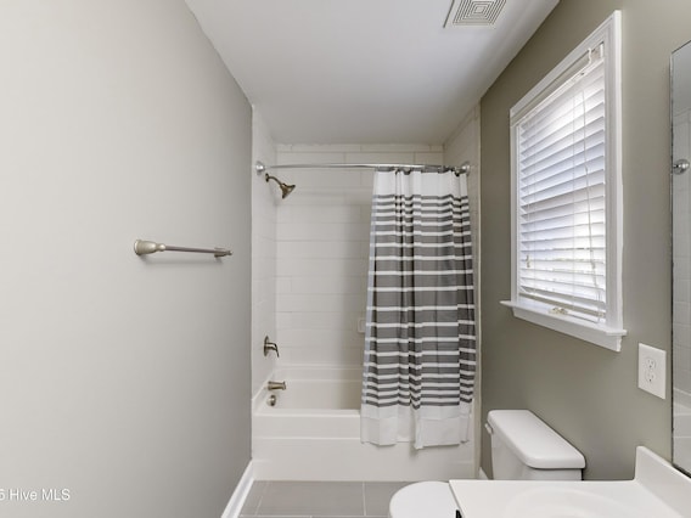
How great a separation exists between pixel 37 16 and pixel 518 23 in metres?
1.62

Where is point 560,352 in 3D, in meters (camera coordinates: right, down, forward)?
(0.84, 0.36, 1.52)

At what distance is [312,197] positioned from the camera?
3328mm

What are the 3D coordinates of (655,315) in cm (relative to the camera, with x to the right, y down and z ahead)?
(85, 15, 107)

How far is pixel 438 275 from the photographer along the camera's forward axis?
2.48 meters

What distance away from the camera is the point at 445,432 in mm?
2465

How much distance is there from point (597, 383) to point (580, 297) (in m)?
0.29

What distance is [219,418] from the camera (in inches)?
74.2

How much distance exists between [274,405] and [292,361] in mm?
470

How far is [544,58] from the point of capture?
1.62m

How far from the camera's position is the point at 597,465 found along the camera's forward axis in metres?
1.31

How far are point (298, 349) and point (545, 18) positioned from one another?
2.72m

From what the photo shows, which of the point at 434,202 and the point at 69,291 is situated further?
the point at 434,202

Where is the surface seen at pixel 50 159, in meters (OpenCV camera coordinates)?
(-0.62, -0.21, 0.84)

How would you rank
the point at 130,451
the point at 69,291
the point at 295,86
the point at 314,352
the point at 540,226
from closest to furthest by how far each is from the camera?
1. the point at 69,291
2. the point at 130,451
3. the point at 540,226
4. the point at 295,86
5. the point at 314,352

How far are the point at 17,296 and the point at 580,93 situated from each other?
1721mm

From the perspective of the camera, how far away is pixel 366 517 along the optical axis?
2.12 metres

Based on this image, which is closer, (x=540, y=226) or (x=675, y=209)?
(x=675, y=209)

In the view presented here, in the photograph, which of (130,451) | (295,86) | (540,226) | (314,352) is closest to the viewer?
(130,451)

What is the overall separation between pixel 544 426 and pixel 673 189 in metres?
1.07

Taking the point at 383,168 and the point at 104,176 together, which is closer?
the point at 104,176

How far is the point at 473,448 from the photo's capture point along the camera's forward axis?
8.23 feet

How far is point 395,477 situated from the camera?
2482 millimetres
